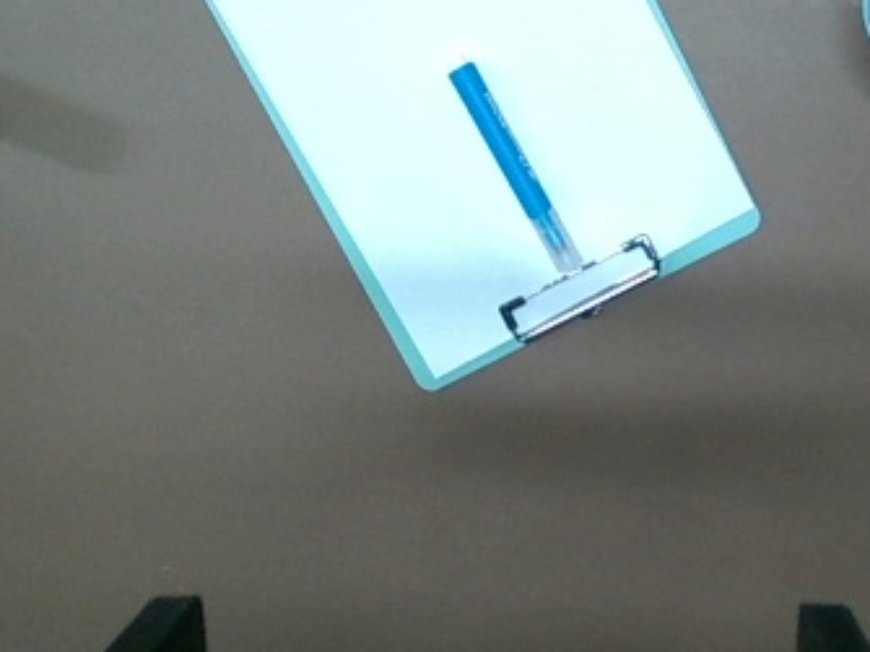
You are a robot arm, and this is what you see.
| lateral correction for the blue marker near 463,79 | left |
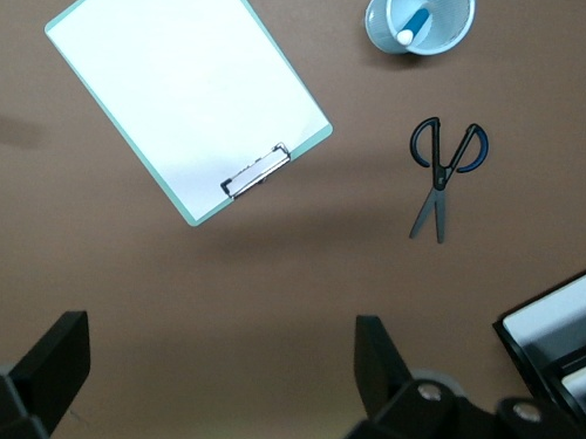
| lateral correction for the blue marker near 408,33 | right |
